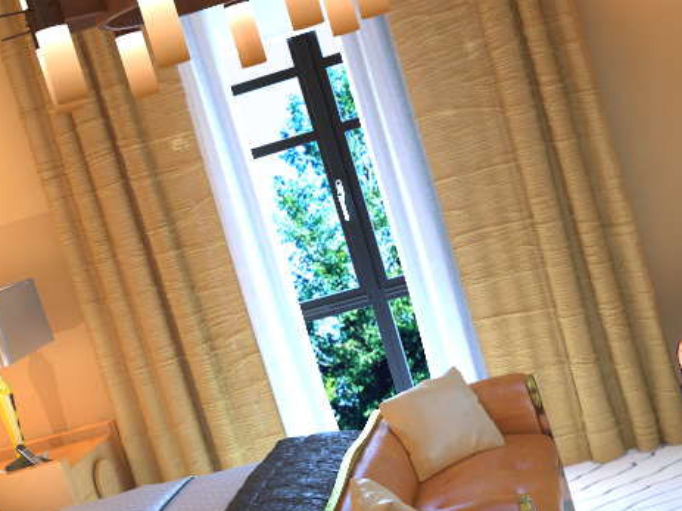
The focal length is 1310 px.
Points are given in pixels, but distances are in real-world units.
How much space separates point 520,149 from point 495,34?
48 centimetres

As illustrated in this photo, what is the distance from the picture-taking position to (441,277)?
18.3ft

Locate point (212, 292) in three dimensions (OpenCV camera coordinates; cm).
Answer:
(-56, 16, 575)

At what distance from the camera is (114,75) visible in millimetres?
5615

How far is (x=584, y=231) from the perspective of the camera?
17.7ft

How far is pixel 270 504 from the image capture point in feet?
13.4

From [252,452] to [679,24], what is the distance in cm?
260

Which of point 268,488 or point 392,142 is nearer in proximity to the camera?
point 268,488

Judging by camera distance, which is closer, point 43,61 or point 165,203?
point 43,61

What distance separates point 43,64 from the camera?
3.87 metres

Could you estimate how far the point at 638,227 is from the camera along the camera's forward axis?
18.3 ft

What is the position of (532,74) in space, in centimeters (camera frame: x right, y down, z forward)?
(79, -74, 542)

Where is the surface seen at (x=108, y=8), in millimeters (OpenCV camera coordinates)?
(-640, -679, 3616)

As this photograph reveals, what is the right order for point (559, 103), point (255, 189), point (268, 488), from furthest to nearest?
point (255, 189)
point (559, 103)
point (268, 488)

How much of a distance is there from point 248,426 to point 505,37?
2.03 meters

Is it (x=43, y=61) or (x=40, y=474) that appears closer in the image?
(x=43, y=61)

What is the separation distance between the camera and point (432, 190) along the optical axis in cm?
562

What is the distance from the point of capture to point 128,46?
4.16 m

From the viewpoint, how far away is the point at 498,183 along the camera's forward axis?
5507mm

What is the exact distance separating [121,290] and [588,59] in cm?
222

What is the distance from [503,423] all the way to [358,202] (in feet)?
4.90

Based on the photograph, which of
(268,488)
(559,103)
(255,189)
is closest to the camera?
(268,488)

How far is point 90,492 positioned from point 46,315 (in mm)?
919
